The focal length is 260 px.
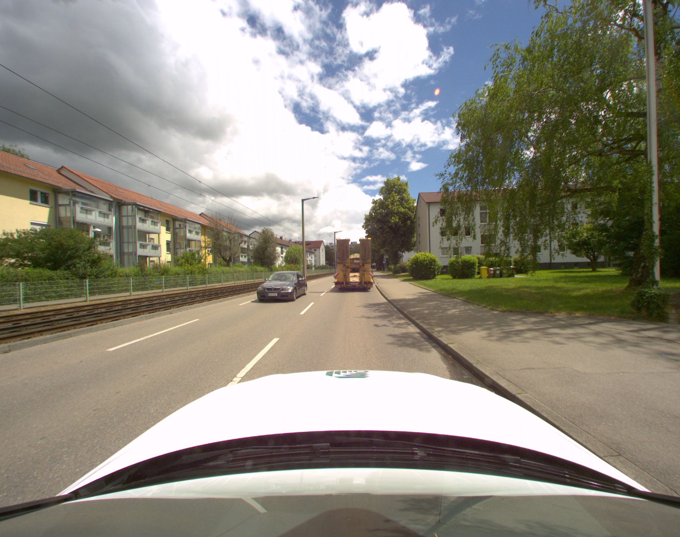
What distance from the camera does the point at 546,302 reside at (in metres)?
7.95

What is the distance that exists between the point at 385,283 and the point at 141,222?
2559 centimetres

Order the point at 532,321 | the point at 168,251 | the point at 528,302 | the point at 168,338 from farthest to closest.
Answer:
the point at 168,251 → the point at 528,302 → the point at 532,321 → the point at 168,338

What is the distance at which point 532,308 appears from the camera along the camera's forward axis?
7.63 metres

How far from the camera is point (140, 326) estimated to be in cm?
693

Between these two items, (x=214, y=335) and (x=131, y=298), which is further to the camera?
(x=131, y=298)

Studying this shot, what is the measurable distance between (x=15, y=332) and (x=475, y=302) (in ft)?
45.9

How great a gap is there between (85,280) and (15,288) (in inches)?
100

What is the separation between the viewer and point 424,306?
9262 mm

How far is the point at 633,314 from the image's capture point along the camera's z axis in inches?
252

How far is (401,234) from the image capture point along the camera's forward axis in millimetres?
44339

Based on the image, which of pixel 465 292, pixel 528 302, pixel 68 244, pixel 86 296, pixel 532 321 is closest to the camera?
pixel 532 321

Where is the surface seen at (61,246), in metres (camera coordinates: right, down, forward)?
(-15.27, -1.17, 14.74)

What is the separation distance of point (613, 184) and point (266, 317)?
1562 cm

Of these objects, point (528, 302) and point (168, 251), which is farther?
point (168, 251)

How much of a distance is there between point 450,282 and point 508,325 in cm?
1079

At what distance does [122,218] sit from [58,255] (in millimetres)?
14218

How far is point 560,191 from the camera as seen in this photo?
9533mm

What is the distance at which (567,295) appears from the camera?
32.3 ft

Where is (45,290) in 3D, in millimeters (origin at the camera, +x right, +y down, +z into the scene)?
(-15190, 1120, 13834)

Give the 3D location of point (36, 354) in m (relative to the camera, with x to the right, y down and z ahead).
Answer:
(-5.39, 1.51, 4.76)

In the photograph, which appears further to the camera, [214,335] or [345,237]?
[345,237]

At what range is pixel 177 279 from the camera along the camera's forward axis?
23149 millimetres
